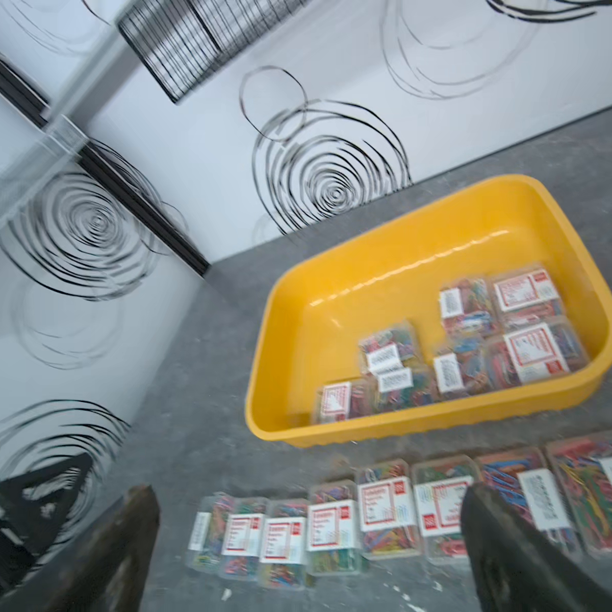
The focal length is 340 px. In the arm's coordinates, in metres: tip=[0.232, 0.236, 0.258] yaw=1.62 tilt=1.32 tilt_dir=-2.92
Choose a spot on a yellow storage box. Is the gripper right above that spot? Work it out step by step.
Yellow storage box: at (386, 254)
Spot straight below the gripper: below the picture
Offset right in the picture ≈ -0.009 m
Offset up in the picture ≈ 0.348 m
Picture right, in the arm's axes = (cos(yaw), sin(yaw)) = (cos(1.62), sin(1.62)) = (-0.049, 0.999)
Picture up, in the arm's axes = (-sin(yaw), cos(yaw)) = (-0.999, -0.049)
Move = offset right × picture right + offset up × picture up = -0.009 × (-0.049, 0.999) + 0.348 × (-0.999, -0.049) = (-0.347, -0.026) m
New position = tip + move = (0.232, 0.236) + (-0.347, -0.026) = (-0.115, 0.210) m
Length of the move = √((-0.347)² + (-0.026)²) = 0.348 m
Lined up (within 0.02 m)? 0.348 ≥ 0.02, so no
